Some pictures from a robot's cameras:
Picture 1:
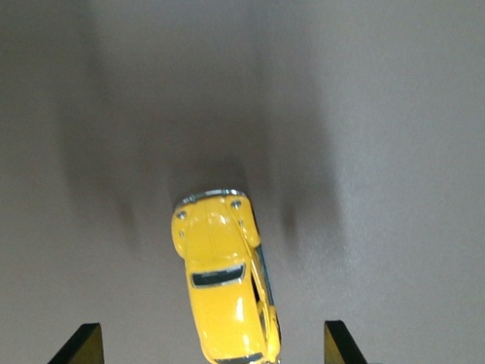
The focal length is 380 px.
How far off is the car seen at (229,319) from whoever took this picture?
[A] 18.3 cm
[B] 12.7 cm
A
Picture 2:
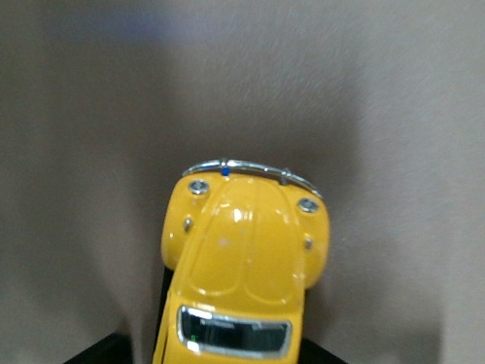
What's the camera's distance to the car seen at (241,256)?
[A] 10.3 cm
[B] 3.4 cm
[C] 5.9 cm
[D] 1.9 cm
A
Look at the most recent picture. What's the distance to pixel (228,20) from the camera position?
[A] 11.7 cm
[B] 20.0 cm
A
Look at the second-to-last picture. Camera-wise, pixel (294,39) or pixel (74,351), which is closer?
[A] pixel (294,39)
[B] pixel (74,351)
B
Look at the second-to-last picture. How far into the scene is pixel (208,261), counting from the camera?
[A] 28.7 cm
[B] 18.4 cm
B
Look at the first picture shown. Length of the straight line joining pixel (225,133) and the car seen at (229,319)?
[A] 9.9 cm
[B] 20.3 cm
A
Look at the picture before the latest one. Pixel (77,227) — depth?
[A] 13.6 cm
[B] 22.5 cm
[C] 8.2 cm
B
